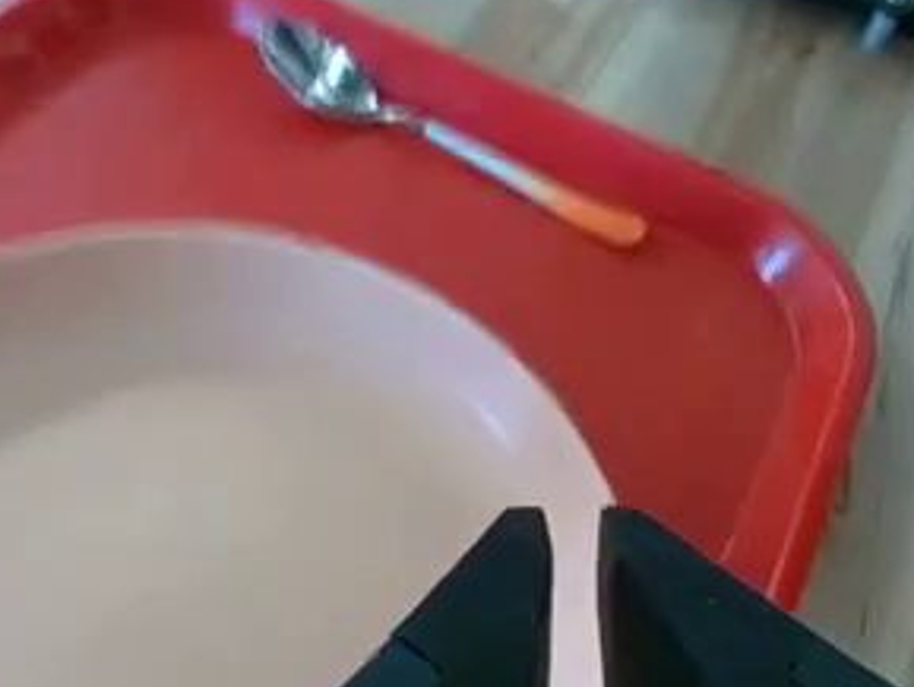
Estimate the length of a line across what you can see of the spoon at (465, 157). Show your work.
Real span ~ 17.3 cm
Edge pixels: (258, 38), (625, 250)
Apparent span = sqrt((625 - 258)**2 + (250 - 38)**2) = 424 px
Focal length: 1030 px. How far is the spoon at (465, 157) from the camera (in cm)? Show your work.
Depth = focal length * real span / apparent span = 1030 * 17.3 / 424 = 42.0 cm
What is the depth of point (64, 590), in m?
0.286
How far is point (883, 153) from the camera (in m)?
0.460
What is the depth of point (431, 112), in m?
0.419
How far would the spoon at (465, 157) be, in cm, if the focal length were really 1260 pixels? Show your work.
Depth = focal length * real span / apparent span = 1260 * 17.3 / 424 = 51.4 cm
